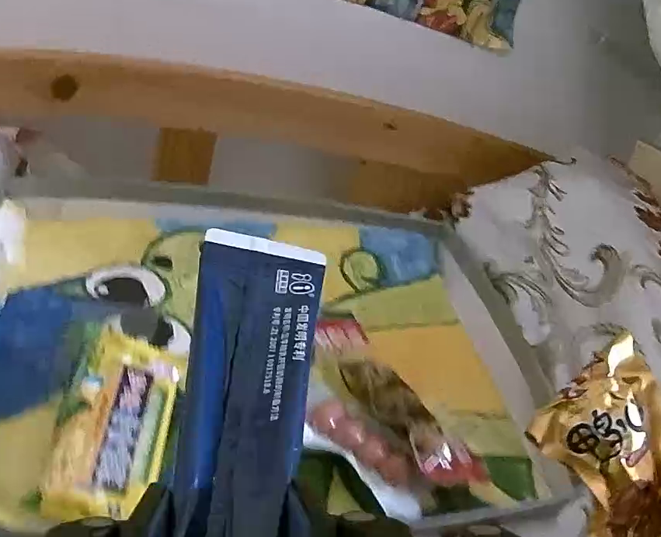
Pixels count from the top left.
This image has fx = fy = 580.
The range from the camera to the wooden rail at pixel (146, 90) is 17 inches.
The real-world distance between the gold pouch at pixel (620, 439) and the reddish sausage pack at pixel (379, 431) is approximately 5 inches.
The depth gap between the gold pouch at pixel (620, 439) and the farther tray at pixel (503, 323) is 8 inches.
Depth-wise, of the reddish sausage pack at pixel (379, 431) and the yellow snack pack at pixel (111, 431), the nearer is the yellow snack pack.
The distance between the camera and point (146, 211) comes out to 15 inches.
